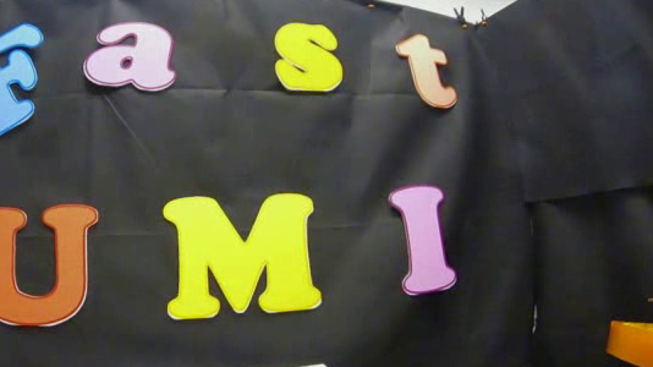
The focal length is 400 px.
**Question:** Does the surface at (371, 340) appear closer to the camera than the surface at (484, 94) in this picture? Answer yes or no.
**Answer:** Yes

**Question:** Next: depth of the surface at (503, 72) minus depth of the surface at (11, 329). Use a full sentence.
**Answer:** The additional distance from the camera to the surface at (503, 72), beyond the surface at (11, 329), is 57.8 cm.

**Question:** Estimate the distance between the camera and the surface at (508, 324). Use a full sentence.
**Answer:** Along the camera's viewing axis, the surface at (508, 324) is 97.7 cm out.

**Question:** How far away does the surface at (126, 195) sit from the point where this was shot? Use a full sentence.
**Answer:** Relative to the camera, the surface at (126, 195) sits at a depth of 71.1 cm.

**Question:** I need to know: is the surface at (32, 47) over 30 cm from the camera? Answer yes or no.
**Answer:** Yes

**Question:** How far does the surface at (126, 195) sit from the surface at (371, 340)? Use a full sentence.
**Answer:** A straight line from the surface at (371, 340) to the surface at (126, 195) would be 64.8 cm long.

